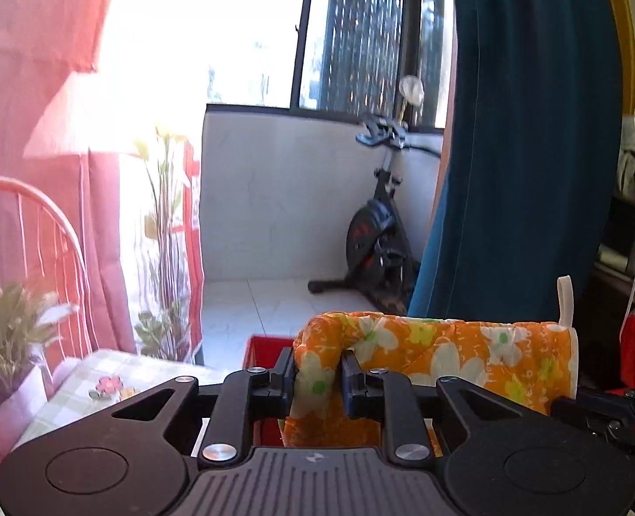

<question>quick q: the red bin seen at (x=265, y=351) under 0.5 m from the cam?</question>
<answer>Yep</answer>
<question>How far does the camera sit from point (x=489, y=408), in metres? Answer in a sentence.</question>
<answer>Seen from the camera, point (x=489, y=408) lies at a depth of 0.072 m.</answer>
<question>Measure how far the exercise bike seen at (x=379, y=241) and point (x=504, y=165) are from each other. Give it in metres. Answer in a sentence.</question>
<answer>The direct distance between the exercise bike seen at (x=379, y=241) and point (x=504, y=165) works out to 0.956 m.</answer>
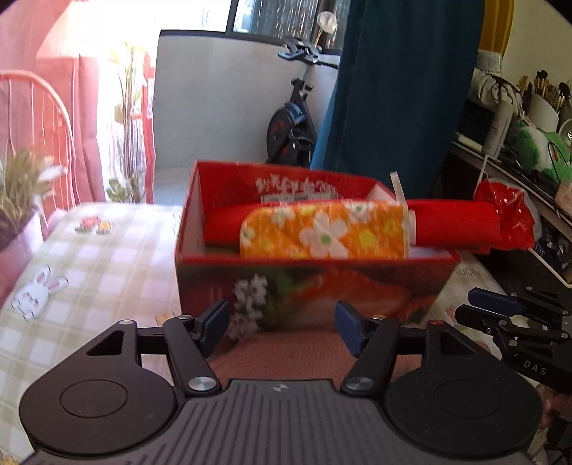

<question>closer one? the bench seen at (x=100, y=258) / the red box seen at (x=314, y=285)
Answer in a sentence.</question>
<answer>Of the two, the bench seen at (x=100, y=258) and the red box seen at (x=314, y=285), the one nearest the camera is the red box.</answer>
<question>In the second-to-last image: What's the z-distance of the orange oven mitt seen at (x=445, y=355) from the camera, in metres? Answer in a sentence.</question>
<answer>The distance between the lens and the orange oven mitt seen at (x=445, y=355) is 0.135 m.</answer>
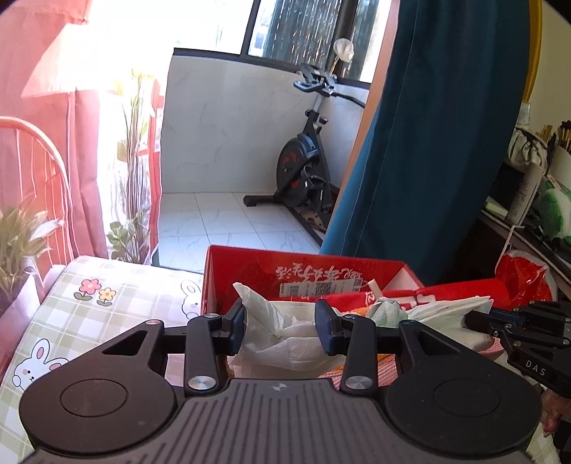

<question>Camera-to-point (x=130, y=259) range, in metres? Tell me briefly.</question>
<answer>From the lens, point (x=130, y=259) is about 0.697 m away.</answer>
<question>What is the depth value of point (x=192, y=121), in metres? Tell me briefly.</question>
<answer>The distance between the lens and point (x=192, y=121) is 1.591 m.</answer>
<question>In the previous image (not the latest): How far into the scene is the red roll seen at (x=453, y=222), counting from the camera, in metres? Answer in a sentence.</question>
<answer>The red roll seen at (x=453, y=222) is at a depth of 0.257 m.</answer>
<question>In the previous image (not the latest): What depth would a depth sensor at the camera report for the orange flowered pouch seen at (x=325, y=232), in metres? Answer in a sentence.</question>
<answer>From the lens, the orange flowered pouch seen at (x=325, y=232) is about 0.292 m away.</answer>
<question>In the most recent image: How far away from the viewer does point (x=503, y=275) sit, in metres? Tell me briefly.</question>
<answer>The depth at point (x=503, y=275) is 0.364 m.</answer>
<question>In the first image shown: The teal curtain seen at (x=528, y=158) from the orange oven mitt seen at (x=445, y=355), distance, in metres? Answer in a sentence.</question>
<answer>The direct distance between the teal curtain seen at (x=528, y=158) and the orange oven mitt seen at (x=445, y=355) works out to 0.348 m.</answer>
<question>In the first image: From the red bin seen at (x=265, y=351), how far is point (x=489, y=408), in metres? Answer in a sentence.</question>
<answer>Measured point to point, the red bin seen at (x=265, y=351) and point (x=489, y=408) are 0.273 m apart.</answer>
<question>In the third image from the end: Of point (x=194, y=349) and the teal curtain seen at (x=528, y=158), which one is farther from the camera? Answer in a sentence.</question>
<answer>As for the teal curtain seen at (x=528, y=158) and point (x=194, y=349), the farther away is point (x=194, y=349).</answer>
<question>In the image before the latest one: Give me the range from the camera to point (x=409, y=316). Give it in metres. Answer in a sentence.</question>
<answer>The distance from the camera to point (x=409, y=316) comes out to 0.299 m.</answer>
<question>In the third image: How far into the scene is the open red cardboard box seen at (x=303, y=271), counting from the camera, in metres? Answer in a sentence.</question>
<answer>From where the picture was taken, the open red cardboard box seen at (x=303, y=271) is about 0.364 m away.</answer>
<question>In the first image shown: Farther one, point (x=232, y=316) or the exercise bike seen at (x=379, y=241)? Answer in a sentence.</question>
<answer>Of the pair point (x=232, y=316) and the exercise bike seen at (x=379, y=241), the one farther out is point (x=232, y=316).</answer>
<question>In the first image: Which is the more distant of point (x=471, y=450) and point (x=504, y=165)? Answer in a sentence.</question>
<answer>As for point (x=471, y=450) and point (x=504, y=165), the farther away is point (x=504, y=165).</answer>
